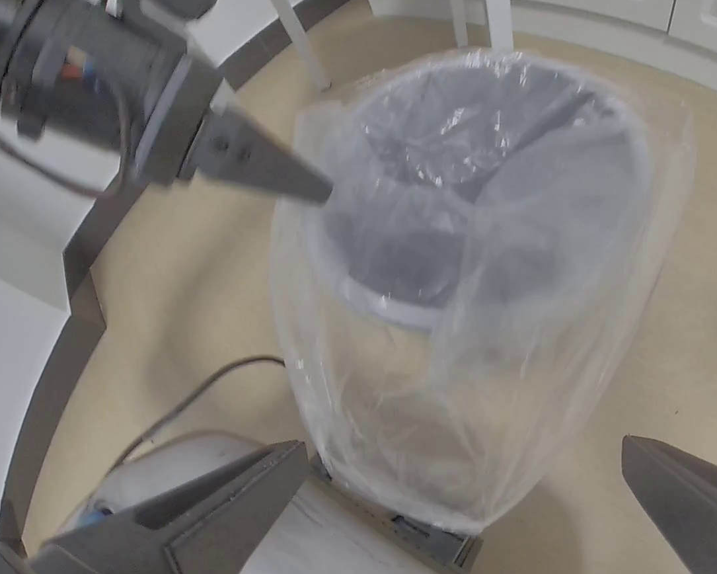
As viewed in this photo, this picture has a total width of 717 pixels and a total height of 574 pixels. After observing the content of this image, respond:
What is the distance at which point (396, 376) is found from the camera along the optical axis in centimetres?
40.4

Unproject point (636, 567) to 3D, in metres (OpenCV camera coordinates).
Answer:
(0.252, 0.292, 0.207)

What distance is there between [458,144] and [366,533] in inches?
11.33

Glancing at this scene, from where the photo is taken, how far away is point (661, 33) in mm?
346

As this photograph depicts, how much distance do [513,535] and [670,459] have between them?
1.060 feet

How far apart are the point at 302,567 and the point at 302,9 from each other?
1.26 metres

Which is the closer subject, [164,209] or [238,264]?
[238,264]

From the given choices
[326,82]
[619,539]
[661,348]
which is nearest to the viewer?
[619,539]

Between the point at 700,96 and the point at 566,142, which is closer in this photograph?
the point at 566,142

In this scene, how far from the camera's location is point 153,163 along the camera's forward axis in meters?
0.12

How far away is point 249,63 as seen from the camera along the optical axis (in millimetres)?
917

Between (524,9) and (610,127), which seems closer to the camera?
(610,127)

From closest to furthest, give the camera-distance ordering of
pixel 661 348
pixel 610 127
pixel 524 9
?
1. pixel 610 127
2. pixel 661 348
3. pixel 524 9

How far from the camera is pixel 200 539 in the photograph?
5.4cm

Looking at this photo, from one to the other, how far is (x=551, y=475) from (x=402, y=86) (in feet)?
1.30

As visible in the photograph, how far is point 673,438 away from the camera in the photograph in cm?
23.9

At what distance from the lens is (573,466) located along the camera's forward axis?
11.05 inches

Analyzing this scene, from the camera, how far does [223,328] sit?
0.56m

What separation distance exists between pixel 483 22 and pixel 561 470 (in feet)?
2.91

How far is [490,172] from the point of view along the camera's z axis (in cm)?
26.1

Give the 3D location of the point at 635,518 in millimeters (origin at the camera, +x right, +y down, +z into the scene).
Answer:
(258, 242, 229)

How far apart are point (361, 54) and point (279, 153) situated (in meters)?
0.81

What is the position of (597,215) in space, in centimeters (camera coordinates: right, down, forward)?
(13.1, -4.0, 15.6)
